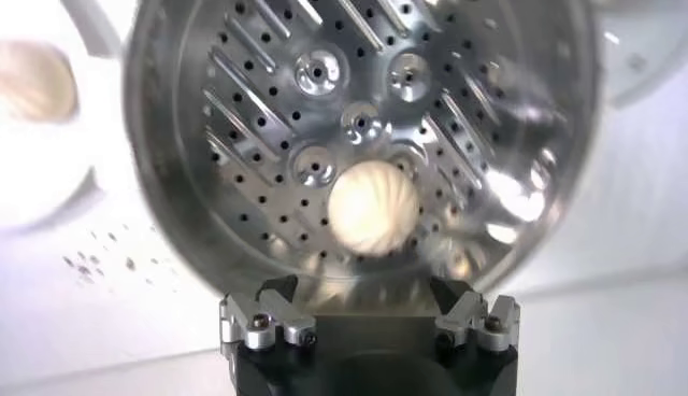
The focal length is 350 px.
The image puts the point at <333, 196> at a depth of 278 mm.
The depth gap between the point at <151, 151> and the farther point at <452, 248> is 97 mm.
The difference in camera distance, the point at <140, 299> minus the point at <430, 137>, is 162 mm.
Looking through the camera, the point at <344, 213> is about 269 mm away.
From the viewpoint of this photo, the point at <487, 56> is 278 mm away.
